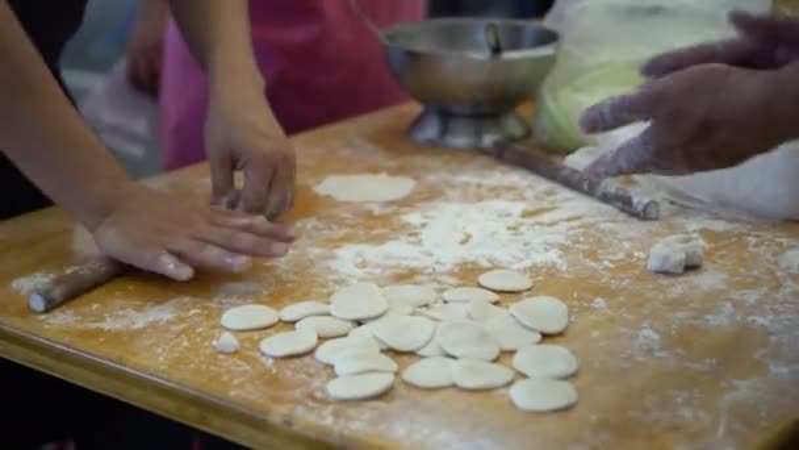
| the dough scrap located at 365,187 longest visible dimension | 12 cm |
| the stainless steel bowl length | 22 cm |
